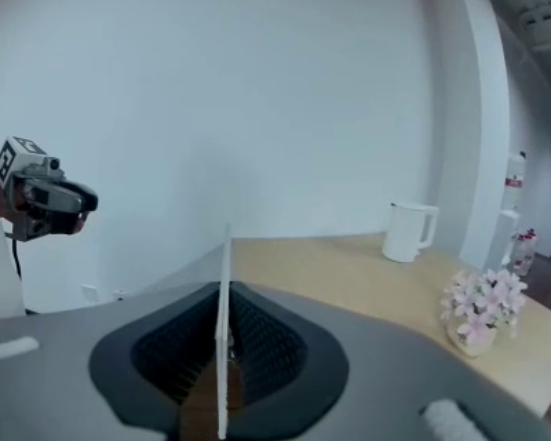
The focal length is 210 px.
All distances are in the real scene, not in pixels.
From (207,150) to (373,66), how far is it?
0.932 metres

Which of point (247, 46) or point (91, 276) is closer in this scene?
point (247, 46)

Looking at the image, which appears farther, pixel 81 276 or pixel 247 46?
pixel 81 276

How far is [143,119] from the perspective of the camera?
69.2 cm

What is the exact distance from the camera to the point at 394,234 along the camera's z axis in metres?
0.867

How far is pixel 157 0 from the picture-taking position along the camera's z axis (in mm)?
508

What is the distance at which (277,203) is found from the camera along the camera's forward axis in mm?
963

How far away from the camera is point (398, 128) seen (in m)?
1.008

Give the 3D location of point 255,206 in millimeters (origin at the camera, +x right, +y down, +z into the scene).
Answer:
(-89, -64, 942)

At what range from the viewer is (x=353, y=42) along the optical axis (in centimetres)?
80.0

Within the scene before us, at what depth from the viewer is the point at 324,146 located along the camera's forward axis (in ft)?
3.054

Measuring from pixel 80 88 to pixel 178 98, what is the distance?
49.6cm

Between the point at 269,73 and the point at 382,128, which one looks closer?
the point at 269,73

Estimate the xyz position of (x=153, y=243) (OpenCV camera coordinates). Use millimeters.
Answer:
(-569, 127, 887)

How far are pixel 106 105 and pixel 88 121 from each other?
12.0 cm

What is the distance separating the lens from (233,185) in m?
0.887

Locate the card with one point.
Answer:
(223, 301)

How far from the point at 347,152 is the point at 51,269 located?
5.757 ft
